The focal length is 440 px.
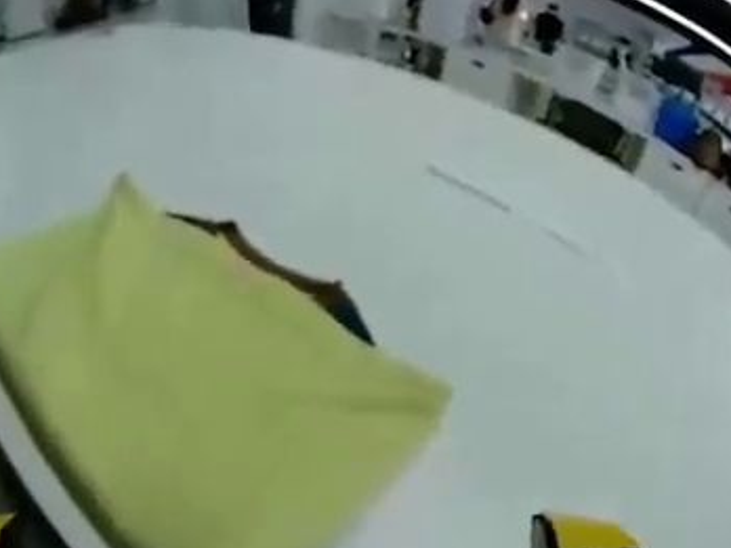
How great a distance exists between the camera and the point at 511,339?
35.5cm

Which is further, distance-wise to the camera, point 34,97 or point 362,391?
point 34,97

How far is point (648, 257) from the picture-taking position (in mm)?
585

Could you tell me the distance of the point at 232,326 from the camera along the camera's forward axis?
0.972 ft

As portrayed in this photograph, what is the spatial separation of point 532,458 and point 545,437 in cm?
2.3

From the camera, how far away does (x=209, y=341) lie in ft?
0.921

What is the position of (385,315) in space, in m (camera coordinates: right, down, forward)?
(0.015, 0.032, 0.341)

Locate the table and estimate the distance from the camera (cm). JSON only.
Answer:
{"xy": [597, 368], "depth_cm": 35.3}

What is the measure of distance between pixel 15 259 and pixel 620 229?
30.87 inches

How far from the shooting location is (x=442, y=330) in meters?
0.342

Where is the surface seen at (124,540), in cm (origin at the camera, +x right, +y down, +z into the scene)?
(-11.3, 13.0, 16.5)

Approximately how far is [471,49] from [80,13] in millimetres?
5540

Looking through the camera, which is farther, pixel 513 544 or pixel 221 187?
pixel 221 187

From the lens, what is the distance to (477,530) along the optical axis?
21.7cm

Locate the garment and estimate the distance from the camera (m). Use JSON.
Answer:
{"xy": [200, 381], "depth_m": 0.255}

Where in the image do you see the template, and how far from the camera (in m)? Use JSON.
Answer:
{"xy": [295, 269], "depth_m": 0.362}

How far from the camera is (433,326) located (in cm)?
34.4

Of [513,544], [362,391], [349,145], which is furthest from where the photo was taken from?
[349,145]

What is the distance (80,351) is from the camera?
24.7cm

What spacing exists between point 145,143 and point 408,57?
3.271 metres
